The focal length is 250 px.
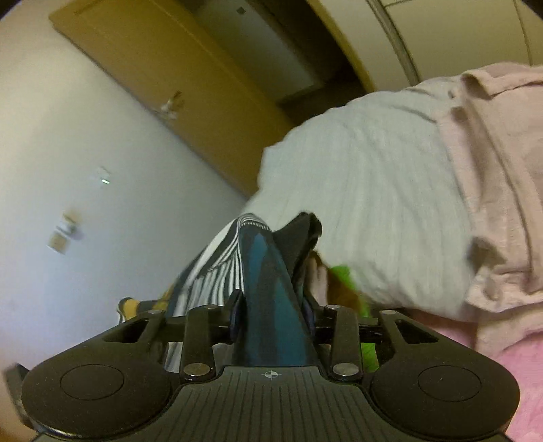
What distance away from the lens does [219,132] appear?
4.593 feet

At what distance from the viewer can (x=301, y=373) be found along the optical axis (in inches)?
2.23

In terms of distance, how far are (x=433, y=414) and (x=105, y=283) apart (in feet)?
4.402

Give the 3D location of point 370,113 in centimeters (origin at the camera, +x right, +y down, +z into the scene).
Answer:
(23.8, -30.3, 54.4)

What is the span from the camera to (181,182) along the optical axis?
136.6cm

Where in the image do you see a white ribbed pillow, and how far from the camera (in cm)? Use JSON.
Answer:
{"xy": [367, 204], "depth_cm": 42.6}

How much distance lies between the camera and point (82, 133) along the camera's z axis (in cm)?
92.2

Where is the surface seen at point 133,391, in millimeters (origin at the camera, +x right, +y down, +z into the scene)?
(-33, 36, 44)

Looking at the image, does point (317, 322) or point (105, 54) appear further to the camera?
point (105, 54)

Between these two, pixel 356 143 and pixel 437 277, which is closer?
pixel 437 277

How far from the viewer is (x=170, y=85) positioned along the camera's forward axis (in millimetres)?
1165

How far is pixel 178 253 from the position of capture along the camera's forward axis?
4.427 feet

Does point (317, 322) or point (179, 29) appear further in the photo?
point (179, 29)

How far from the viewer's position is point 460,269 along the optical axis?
0.845 ft

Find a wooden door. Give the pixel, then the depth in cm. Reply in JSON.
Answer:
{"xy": [163, 85], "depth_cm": 113.7}

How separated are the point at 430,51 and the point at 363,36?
404 millimetres

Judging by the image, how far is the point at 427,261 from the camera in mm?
295

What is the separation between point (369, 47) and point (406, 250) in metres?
1.379

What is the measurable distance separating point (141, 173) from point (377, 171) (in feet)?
3.908

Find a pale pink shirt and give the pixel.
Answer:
[492,170]
